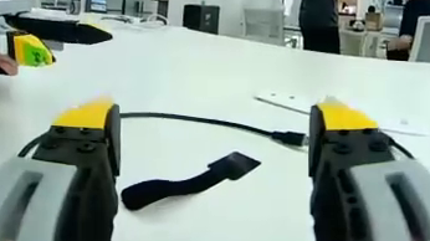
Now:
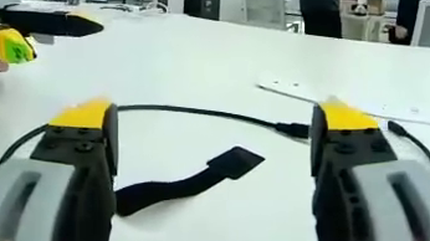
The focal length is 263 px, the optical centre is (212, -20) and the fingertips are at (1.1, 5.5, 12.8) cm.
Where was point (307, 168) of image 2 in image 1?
[304, 169]
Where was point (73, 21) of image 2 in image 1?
[84, 30]
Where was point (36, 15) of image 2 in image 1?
[48, 23]
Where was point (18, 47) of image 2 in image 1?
[37, 52]
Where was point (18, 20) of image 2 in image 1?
[29, 27]
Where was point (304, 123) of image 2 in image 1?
[300, 131]
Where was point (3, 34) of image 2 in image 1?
[21, 39]
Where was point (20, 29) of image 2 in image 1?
[36, 35]
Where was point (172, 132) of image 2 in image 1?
[172, 138]
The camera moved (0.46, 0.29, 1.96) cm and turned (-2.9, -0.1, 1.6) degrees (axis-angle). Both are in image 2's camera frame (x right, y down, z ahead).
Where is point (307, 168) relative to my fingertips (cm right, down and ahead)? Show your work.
Same point in image 1: (304, 169)
Lens distortion: too large to triangulate
Estimated depth: about 17.5 cm
Right of the camera: about 8.4 cm
Down from the camera: about 16.5 cm
Offset = (right, down, depth) - fingertips = (8.4, 16.5, 17.5) - (1.1, 5.5, 12.8) = (7.3, 11.0, 4.7) cm
Would the fingertips close on that exact spot? no
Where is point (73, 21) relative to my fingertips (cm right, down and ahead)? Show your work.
Same point in image 1: (84, 30)
Lens distortion: significant, but it mostly cancels in the depth
Corrected for the turn = (84, 30) rotated by (2.9, 0.1, -1.6) degrees = (87, 20)
Parallax in x = 87 - 73 = 14 px
Pixels from centre = 87 - 212 = -125 px
Depth = (focal length * move right - pixels from centre * move ahead) / parallax = (263 * 0.46 - (-125) * 1.96) / 14 = (120.98 - (-245)) / 14 = 365.98 / 14 = 26.1 cm
Right of the camera: about -15.4 cm
Down from the camera: about 4.6 cm
Offset = (right, down, depth) - fingertips = (-15.4, 4.6, 26.1) - (1.1, 5.5, 12.8) = (-16.5, -0.9, 13.3) cm
Would the fingertips close on that exact spot? no
